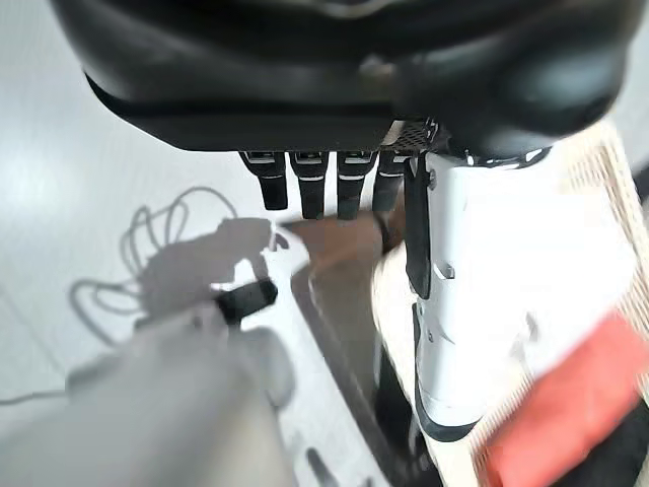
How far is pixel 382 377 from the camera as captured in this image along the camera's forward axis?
611 mm

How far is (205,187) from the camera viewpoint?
0.54 metres

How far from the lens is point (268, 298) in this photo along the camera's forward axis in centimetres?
55.8

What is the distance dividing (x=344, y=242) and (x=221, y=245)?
0.22 metres

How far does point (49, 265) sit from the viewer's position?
46.6 centimetres

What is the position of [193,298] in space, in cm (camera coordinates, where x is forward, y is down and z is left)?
(52.2, 9.4, 22.2)

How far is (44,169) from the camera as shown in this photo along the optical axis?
1.559ft

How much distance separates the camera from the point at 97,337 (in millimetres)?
477

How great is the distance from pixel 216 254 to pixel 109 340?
19.4 cm

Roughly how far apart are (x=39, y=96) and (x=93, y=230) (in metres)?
0.21

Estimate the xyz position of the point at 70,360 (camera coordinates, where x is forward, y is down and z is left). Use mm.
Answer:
(464, 172, 372)

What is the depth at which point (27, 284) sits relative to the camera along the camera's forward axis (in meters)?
0.46

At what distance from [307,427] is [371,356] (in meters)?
0.16

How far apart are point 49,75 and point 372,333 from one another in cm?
66.6

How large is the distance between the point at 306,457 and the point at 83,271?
0.46 meters

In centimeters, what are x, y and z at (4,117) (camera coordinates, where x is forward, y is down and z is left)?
(46.5, -17.6, 47.2)

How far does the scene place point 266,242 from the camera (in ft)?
1.85

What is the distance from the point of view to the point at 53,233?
0.47 m
